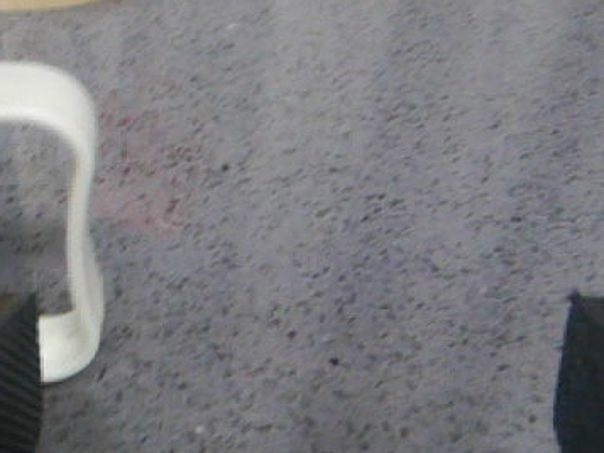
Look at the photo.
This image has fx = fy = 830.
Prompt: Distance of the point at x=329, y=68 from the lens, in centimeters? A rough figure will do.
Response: 34 centimeters

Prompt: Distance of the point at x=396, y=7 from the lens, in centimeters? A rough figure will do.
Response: 39 centimeters

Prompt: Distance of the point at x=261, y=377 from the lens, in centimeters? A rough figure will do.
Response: 21 centimeters

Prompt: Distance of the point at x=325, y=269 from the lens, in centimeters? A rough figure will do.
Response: 25 centimeters

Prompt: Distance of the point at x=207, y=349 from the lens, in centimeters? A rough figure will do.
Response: 22 centimeters

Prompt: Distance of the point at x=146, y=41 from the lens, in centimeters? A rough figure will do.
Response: 34 centimeters

